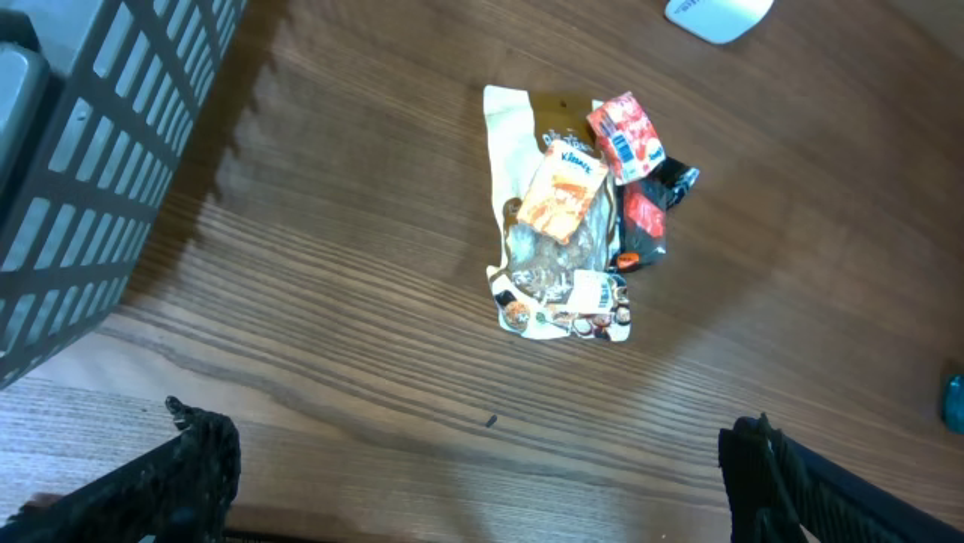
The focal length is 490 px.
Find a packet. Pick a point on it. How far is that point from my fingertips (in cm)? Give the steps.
Where the fingertips would meet: at (478, 446), depth ≈ 9.5 cm
Packet: at (627, 141), depth ≈ 43.1 cm
Ahead = object depth − fingertip depth = 43.1 − 9.5 = 33.6 cm
Right of the fingertips ≈ 12.8 cm
Down from the fingertips ≈ -15.0 cm
Straight-line distance = √(ahead² + right² + down²) = √(33.6² + 12.8² + (-15.0)²) = 39.0 cm
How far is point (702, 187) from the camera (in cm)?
52.0
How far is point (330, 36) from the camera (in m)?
0.393
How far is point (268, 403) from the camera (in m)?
0.382
